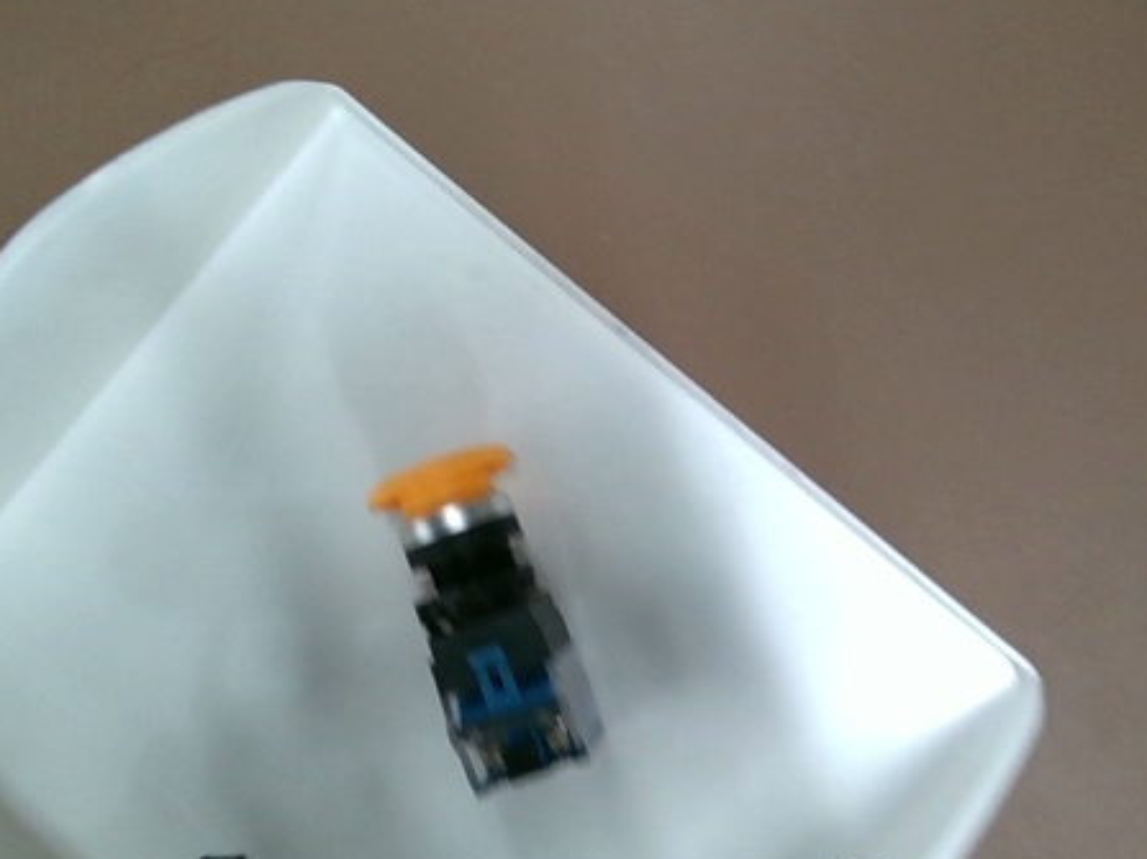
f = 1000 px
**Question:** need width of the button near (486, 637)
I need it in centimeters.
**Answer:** 3.2 cm

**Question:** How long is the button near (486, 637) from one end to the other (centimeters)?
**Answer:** 8.0 cm

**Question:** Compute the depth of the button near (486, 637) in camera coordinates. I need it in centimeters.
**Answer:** 23.5 cm

